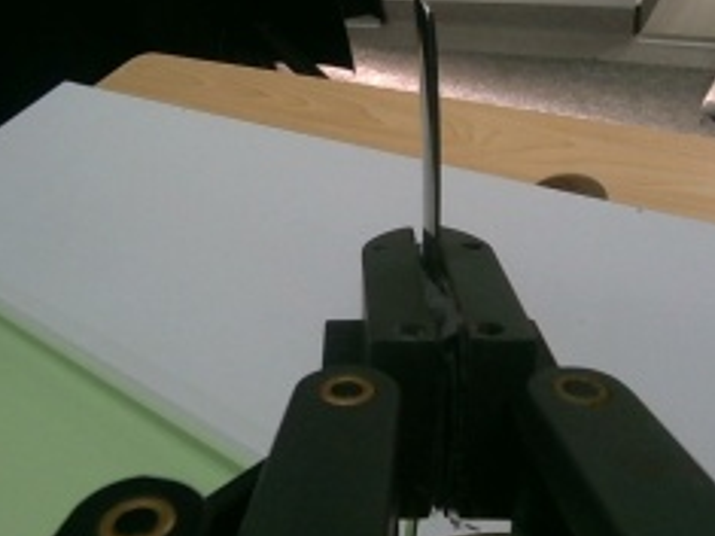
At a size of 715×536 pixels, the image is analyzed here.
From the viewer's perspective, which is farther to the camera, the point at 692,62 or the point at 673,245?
the point at 692,62

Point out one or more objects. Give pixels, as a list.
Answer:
- thin spoon handle (427, 111)

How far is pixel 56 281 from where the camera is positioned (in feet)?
1.507

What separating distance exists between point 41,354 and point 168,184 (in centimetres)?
16.2

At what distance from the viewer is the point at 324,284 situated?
15.52 inches

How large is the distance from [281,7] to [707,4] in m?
1.060

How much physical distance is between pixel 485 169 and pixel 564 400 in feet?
1.314

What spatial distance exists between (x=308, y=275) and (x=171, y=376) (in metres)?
0.097

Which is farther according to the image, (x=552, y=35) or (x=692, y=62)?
(x=552, y=35)

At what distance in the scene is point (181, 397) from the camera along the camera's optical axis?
36.2 cm

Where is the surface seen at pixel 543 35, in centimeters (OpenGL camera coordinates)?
(49.0, 61.5, -171.8)

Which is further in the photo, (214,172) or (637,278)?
(214,172)

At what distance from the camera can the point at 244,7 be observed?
1.542 m

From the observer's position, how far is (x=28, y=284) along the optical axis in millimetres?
465

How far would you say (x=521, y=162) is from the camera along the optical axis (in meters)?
0.449

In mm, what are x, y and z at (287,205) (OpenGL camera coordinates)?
(-48, 43, -454)

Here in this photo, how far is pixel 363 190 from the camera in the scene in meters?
0.444

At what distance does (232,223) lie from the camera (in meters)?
0.455
